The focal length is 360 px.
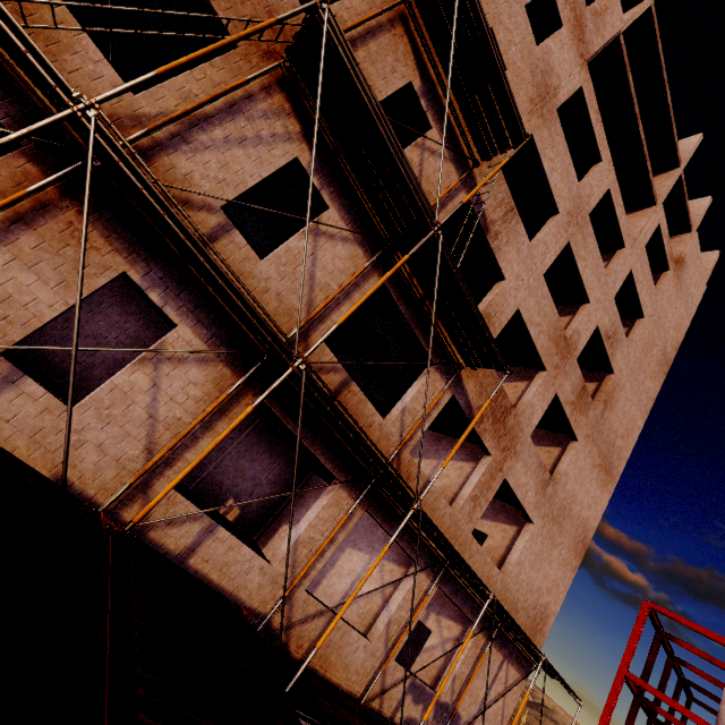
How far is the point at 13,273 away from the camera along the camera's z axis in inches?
203

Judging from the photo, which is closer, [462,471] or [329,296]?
[329,296]

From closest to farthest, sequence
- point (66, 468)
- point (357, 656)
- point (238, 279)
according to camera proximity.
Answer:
point (66, 468)
point (238, 279)
point (357, 656)

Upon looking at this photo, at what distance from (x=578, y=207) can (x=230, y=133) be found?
1279 centimetres

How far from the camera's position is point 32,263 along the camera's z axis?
207 inches

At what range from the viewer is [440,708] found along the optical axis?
11.0 m

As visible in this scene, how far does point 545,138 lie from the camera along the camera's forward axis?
40.1 ft

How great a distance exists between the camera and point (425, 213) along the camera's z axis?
23.3 ft

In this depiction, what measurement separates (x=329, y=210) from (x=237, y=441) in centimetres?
1068

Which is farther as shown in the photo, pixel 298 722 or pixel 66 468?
pixel 66 468

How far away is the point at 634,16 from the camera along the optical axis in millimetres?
15625

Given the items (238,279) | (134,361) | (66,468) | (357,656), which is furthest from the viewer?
(357,656)

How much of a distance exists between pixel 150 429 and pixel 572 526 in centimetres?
1614

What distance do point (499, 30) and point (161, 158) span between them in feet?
35.0

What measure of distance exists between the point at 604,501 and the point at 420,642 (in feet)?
34.3

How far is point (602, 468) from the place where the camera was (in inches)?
638

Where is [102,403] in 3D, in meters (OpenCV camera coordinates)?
(-4.18, 0.66, 5.82)

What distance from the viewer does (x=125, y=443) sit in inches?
237

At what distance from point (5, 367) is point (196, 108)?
5006mm

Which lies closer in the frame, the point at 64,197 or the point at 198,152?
the point at 64,197

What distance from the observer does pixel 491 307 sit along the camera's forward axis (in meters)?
11.2

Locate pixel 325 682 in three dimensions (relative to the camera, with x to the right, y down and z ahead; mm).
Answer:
(-840, 7304, 8273)

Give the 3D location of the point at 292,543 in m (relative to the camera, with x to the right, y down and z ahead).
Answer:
(-1.51, 3.92, 7.87)
